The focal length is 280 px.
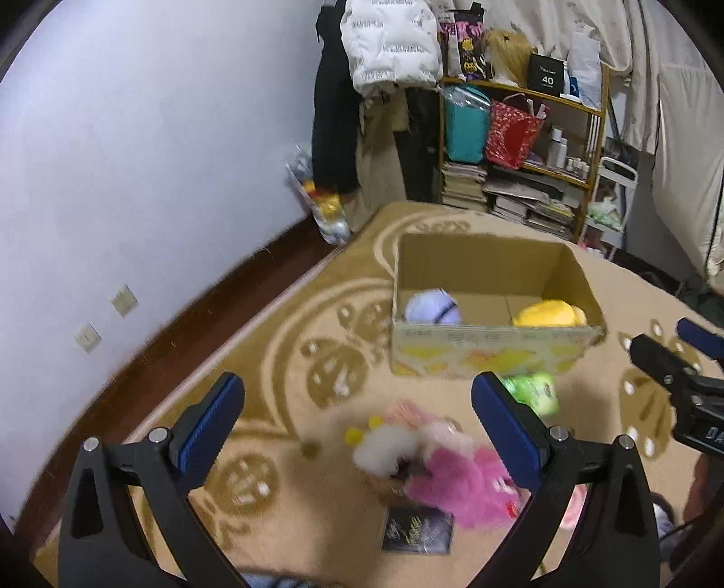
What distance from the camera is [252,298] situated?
115.8 centimetres

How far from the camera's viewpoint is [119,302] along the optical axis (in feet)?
2.35

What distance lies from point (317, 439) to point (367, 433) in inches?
2.78

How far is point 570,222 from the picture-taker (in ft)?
3.19

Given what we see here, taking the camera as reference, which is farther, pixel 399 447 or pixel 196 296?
pixel 196 296

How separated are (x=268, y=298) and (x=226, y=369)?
0.83 meters

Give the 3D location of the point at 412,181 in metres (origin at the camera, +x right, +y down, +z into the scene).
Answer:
(0.243, -0.519, 1.178)

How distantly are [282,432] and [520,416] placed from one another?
292 millimetres

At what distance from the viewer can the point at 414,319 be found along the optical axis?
32.9 cm

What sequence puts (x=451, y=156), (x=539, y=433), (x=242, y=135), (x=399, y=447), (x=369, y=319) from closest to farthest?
(x=539, y=433) → (x=399, y=447) → (x=369, y=319) → (x=242, y=135) → (x=451, y=156)

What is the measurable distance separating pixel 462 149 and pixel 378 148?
0.35 m

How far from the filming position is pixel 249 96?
825 mm

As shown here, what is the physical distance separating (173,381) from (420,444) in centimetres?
100.4

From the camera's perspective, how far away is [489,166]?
3.351ft

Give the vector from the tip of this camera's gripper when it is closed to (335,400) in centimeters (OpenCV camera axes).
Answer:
(-2.7, 9.1, 18.8)

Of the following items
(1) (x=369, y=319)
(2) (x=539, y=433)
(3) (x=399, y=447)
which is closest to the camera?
(2) (x=539, y=433)

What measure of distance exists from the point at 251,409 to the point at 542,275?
1.473 ft

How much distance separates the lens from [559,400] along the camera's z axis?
271 millimetres

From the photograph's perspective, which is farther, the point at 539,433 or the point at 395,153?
the point at 395,153

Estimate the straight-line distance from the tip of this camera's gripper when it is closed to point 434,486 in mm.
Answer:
165

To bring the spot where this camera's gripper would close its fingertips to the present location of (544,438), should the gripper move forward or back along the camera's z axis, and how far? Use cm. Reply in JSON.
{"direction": "back", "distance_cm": 6.9}

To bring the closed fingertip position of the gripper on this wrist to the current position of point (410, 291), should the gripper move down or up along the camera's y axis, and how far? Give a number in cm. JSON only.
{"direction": "up", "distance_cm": 4.1}

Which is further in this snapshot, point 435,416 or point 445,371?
point 445,371

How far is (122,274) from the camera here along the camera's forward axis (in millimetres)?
705

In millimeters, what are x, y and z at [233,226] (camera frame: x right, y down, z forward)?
(-517, -286, 1050)

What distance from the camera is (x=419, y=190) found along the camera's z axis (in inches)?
48.07

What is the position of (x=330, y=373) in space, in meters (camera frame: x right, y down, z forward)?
(-0.037, 0.100, 0.349)
